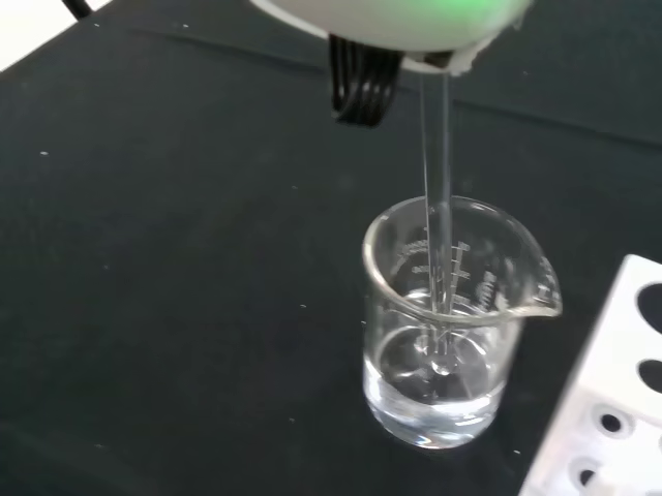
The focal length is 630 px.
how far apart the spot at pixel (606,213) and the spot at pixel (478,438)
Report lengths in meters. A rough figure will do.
0.18 m
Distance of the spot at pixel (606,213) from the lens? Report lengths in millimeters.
397 mm
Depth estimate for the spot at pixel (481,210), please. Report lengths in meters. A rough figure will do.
0.27 m
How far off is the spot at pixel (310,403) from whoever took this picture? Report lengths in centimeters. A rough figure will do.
31 cm
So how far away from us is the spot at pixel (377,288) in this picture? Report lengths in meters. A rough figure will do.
0.24 m
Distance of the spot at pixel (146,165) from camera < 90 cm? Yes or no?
yes
